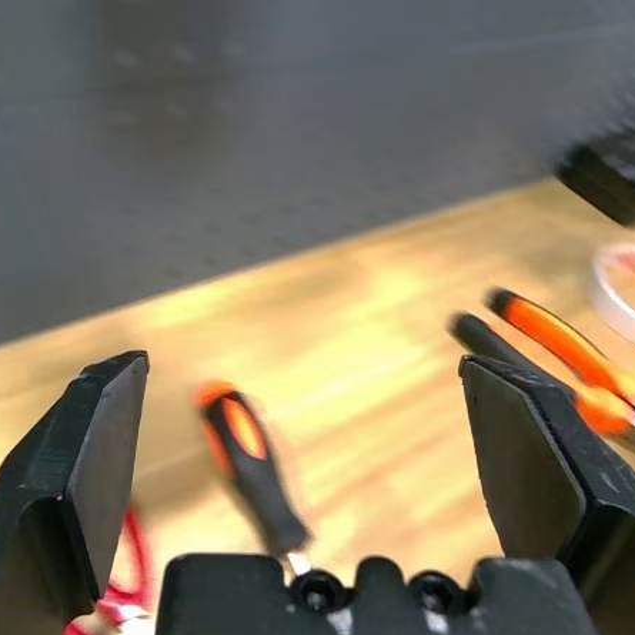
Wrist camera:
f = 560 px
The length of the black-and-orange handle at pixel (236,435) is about 8.6 cm.
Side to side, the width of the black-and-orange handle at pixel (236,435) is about 2.2 cm.
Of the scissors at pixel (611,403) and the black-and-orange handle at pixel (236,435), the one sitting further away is the scissors.
